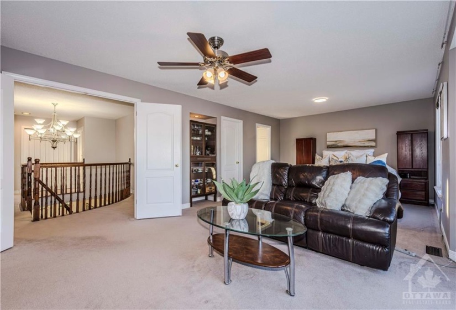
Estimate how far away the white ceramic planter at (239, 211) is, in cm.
214.6
